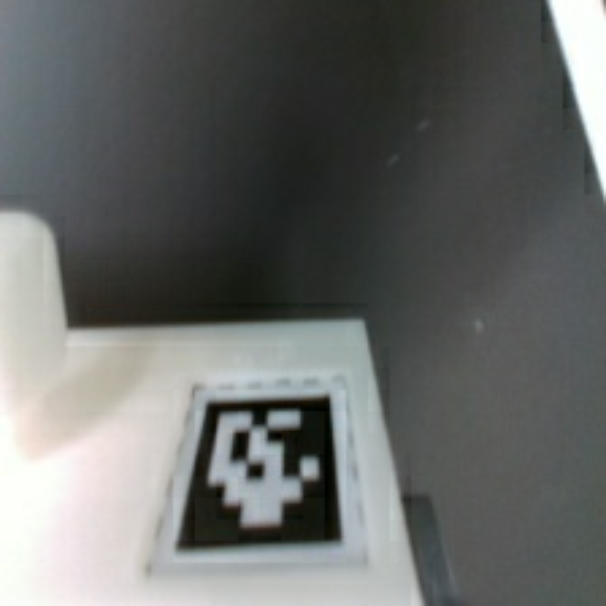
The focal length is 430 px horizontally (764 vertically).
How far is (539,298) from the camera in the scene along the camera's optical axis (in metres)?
0.129

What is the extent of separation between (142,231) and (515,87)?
10.4cm

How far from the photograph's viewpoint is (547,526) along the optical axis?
145mm

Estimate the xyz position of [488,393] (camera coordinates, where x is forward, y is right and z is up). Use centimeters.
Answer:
(13.4, 5.7, -1.7)

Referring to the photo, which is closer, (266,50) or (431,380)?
(266,50)

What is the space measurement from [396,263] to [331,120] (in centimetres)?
3.0

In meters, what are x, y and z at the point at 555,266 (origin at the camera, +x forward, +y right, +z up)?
(0.127, 0.074, 0.005)

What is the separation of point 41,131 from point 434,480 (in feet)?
0.416

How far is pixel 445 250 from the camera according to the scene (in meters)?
0.124

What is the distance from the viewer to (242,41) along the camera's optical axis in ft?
0.360

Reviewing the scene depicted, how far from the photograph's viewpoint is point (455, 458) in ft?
0.452

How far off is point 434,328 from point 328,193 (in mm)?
40

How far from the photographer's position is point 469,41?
114mm

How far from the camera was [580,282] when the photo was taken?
12.9 cm

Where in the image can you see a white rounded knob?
(22,304)

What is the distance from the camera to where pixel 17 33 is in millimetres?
106
